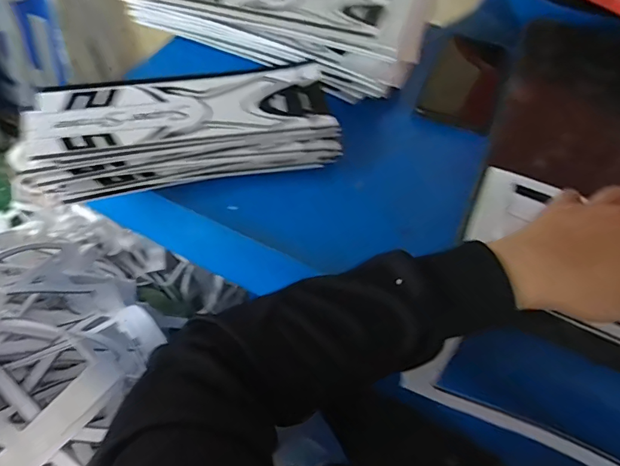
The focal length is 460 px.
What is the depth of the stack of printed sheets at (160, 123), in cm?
46.0
